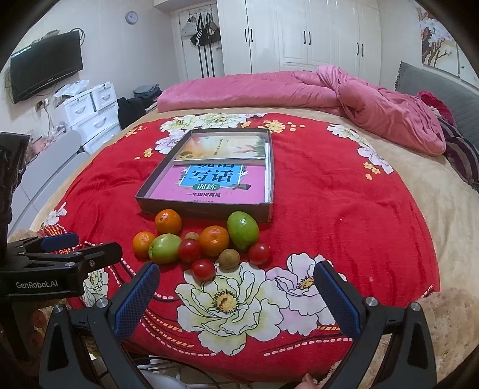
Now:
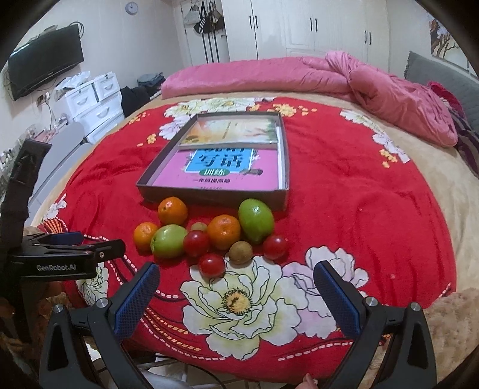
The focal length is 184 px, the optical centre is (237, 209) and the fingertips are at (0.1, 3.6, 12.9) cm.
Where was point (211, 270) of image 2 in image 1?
[203, 273]
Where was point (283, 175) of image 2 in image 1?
[269, 189]
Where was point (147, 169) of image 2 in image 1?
[145, 183]
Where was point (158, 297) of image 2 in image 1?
[155, 298]
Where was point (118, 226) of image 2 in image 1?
[117, 235]
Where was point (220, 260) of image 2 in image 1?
[211, 265]
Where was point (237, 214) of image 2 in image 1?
[226, 225]
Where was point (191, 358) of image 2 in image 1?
[185, 354]
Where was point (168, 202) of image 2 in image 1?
[165, 214]
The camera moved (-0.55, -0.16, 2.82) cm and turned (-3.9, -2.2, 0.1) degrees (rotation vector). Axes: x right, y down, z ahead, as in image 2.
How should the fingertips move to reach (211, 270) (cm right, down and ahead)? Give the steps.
In image 1: (203, 273)
Lens distortion: too large to triangulate
Estimated depth ≈ 18.6 cm
Right of the camera ≈ -2.7 cm
Down from the camera ≈ 6.4 cm
Offset = (right, down, depth) − fingertips = (-2.7, 6.4, 18.6) − (0.1, 3.6, 12.9) = (-2.8, 2.8, 5.7) cm
Would the fingertips close on that exact spot? no
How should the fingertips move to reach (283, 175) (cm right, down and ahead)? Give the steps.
In image 1: (269, 189)
Lens distortion: small
With the camera's turn undone = (269, 189) rotated by (3.9, 2.2, -0.1) degrees = (277, 176)
Parallax in x = 277 − 283 = -6 px, too small to triangulate
Estimated depth ≈ 27.0 cm
Right of the camera ≈ 7.0 cm
Down from the camera ≈ -5.2 cm
Offset = (right, down, depth) − fingertips = (7.0, -5.2, 27.0) − (0.1, 3.6, 12.9) = (6.9, -8.8, 14.1) cm
Would the fingertips close on that exact spot? no
